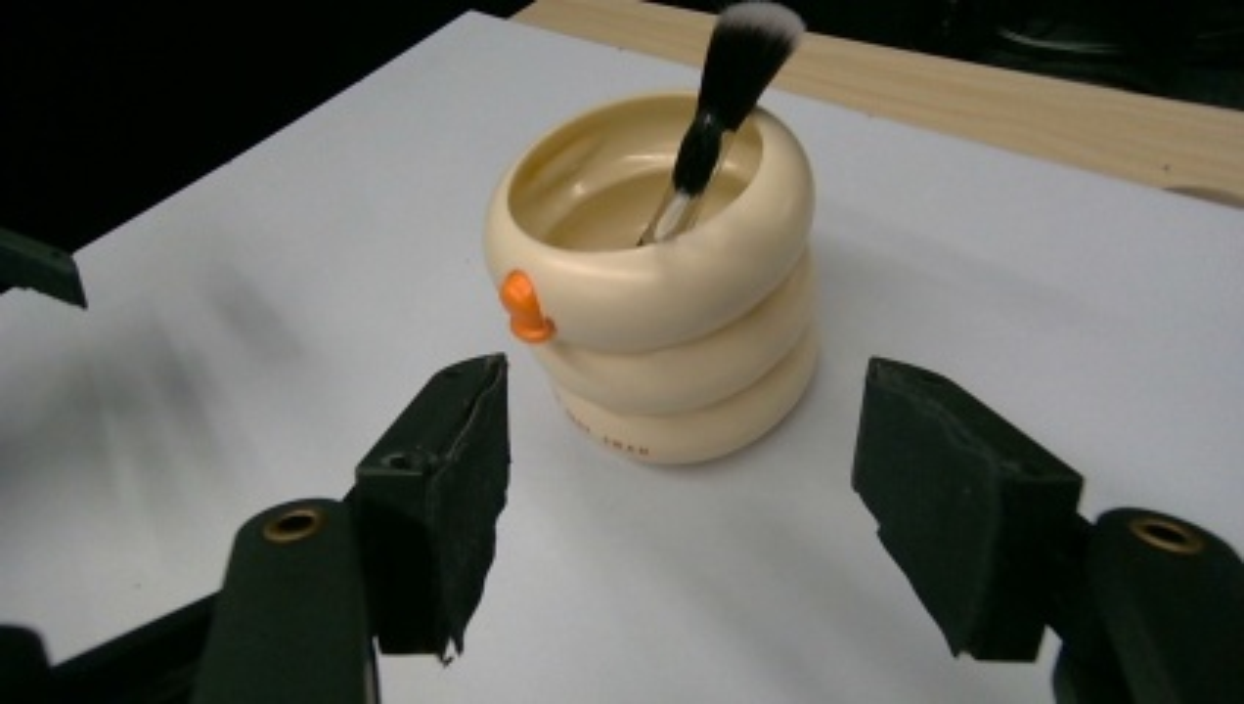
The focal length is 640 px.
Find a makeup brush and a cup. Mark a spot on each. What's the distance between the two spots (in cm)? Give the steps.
Makeup brush: at (758, 30), depth ≈ 17.3 cm
Cup: at (667, 327), depth ≈ 17.3 cm
Difference across the image ≈ 8.5 cm
Depth difference = 17.3 - 17.3 = 0.0 cm
Straight-line distance = sqrt(difference across the image^2 + depth difference^2) = sqrt(8.5^2 + 0.0^2) = 8.5 cm
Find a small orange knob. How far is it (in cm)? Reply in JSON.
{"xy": [529, 324], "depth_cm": 18.1}
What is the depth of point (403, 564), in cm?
7.0
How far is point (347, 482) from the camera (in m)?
0.27
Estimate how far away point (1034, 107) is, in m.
0.35
